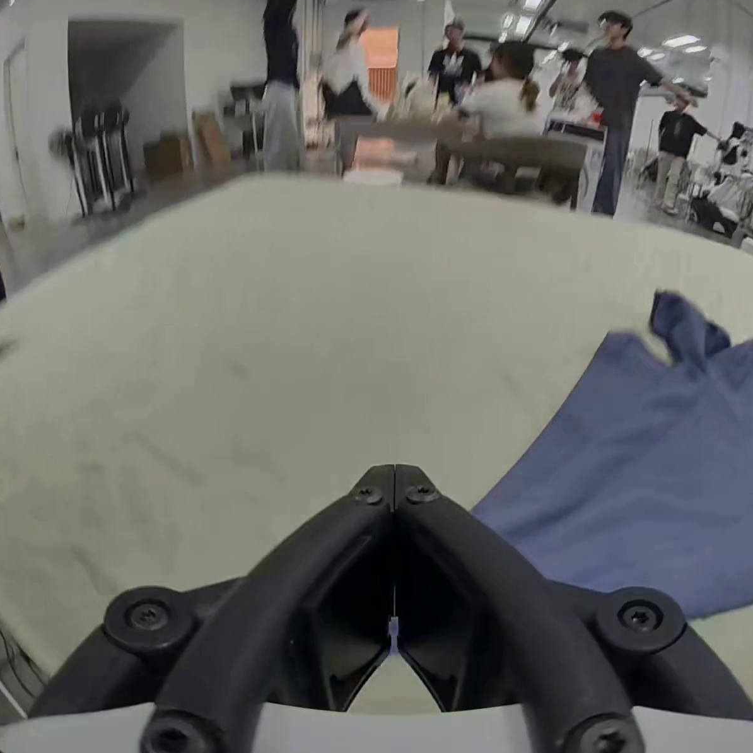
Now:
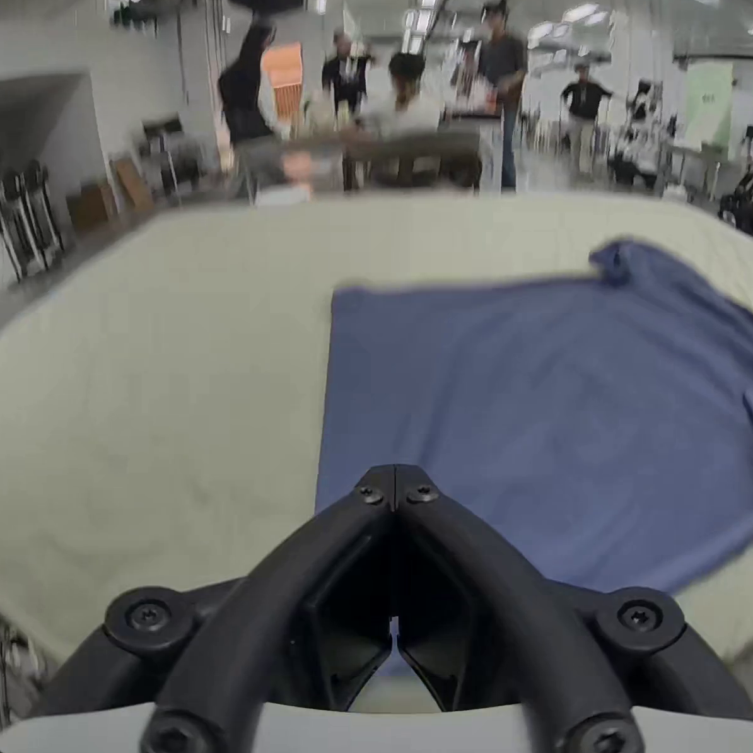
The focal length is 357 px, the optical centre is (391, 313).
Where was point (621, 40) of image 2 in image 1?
[719, 77]
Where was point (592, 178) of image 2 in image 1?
[674, 215]
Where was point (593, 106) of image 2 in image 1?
[686, 141]
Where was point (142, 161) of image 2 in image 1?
[225, 120]
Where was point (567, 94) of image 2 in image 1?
[661, 123]
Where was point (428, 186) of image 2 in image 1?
[524, 194]
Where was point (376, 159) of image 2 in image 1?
[471, 157]
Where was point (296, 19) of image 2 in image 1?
[397, 3]
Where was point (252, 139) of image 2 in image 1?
[348, 115]
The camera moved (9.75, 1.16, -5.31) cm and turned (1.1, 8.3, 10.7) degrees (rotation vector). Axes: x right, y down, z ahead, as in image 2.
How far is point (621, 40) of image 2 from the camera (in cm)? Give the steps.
Match in image 1: (719, 77)
Lens distortion: too large to triangulate
Depth ≈ 457.7 cm
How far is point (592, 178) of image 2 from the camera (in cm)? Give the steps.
Match in image 1: (674, 215)
Lens distortion: too large to triangulate
Depth ≈ 434.9 cm
